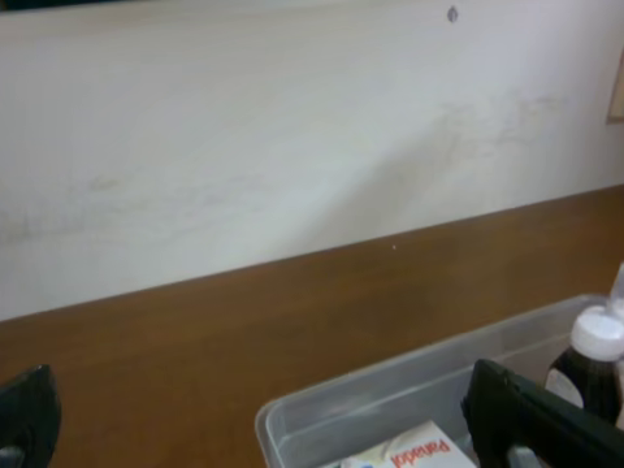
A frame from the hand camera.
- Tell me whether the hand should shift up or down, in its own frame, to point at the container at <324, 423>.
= down
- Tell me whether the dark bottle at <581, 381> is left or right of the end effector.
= right
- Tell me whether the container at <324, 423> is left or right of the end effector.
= right
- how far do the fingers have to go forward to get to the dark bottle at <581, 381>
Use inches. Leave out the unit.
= 6.3
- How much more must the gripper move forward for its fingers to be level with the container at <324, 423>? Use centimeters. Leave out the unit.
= 14.5
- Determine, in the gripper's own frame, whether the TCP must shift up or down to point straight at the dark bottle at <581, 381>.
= down
